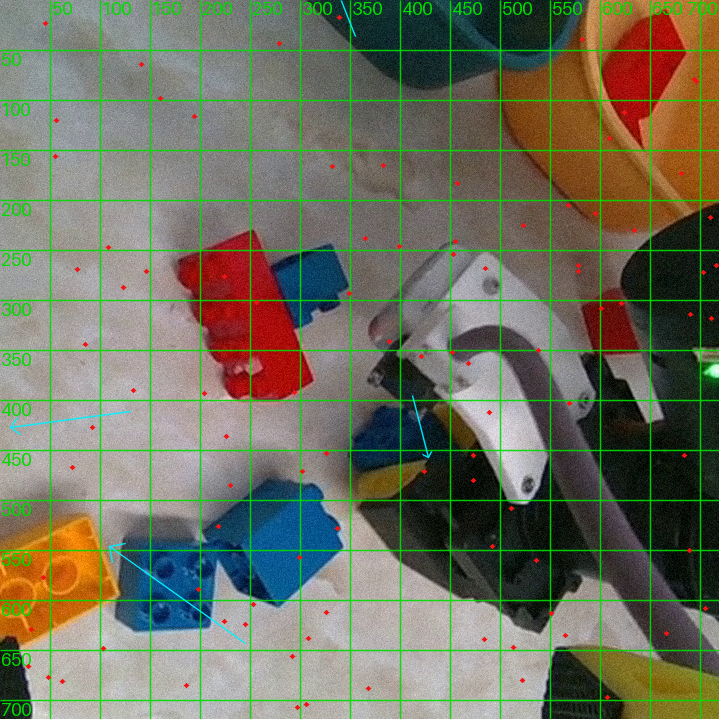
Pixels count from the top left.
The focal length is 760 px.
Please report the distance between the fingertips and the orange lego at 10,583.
Close to 180 mm.

